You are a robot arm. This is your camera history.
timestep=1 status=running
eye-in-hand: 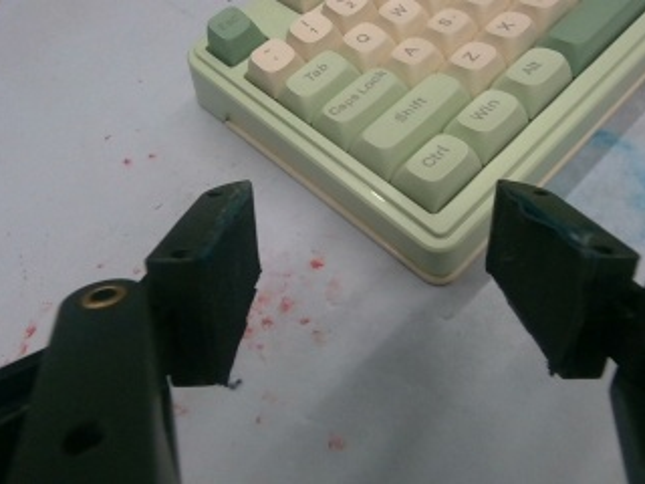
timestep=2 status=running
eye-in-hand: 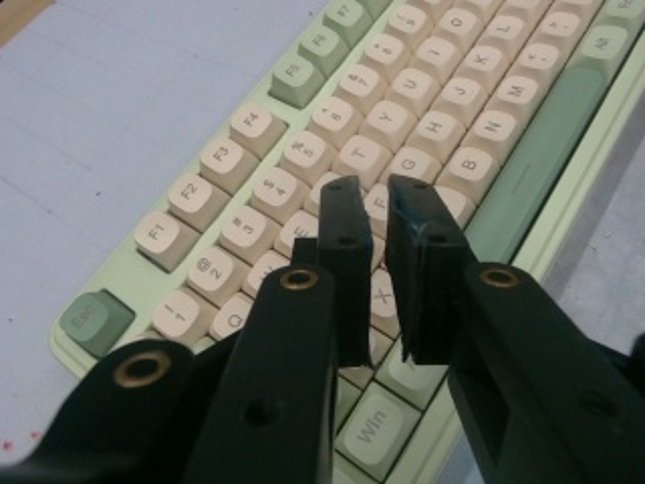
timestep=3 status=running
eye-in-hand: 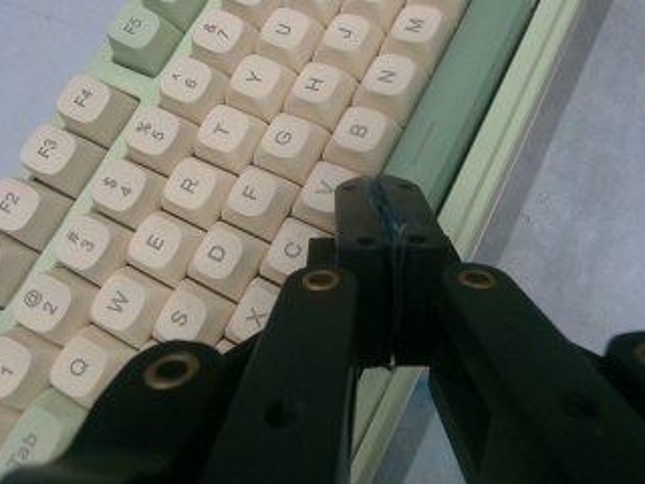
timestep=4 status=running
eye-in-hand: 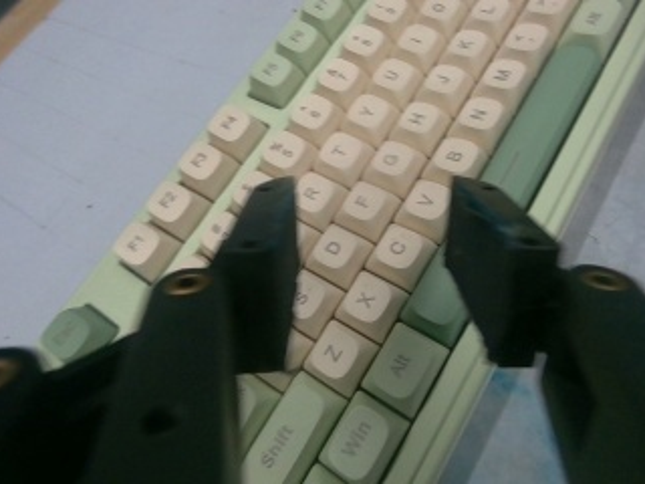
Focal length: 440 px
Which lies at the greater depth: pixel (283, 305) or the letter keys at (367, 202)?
the letter keys at (367, 202)
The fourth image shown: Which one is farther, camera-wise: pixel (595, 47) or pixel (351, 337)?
pixel (595, 47)
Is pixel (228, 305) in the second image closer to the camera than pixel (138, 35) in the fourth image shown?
yes
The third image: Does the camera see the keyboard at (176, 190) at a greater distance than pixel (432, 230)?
yes
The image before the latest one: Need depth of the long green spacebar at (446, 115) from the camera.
116 millimetres
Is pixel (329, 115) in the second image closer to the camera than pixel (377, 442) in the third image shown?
no
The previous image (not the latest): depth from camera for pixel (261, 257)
120 millimetres
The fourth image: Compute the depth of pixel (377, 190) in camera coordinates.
147 millimetres
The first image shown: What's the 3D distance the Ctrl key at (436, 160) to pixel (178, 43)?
183 millimetres
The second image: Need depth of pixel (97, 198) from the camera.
234 millimetres
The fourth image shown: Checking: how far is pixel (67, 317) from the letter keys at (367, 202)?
110 millimetres
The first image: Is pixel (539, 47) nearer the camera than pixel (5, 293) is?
yes
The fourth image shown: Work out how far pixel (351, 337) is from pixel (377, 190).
50 millimetres
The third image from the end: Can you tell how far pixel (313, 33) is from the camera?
189 millimetres
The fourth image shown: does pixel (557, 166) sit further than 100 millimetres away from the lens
yes
